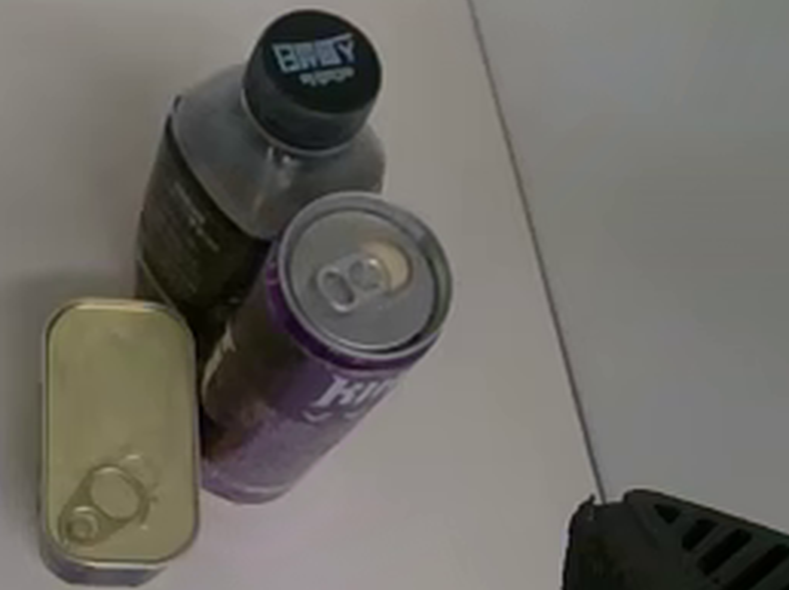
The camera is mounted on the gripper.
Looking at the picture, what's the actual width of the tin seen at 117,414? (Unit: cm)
Maybe 5.6 cm.
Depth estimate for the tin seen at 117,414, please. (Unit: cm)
Approximately 43.4 cm.
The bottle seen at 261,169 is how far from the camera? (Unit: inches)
14.9 in or so.
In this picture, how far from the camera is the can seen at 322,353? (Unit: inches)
Around 13.8 in.
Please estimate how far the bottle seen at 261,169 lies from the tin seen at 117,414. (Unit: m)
They're about 0.106 m apart.
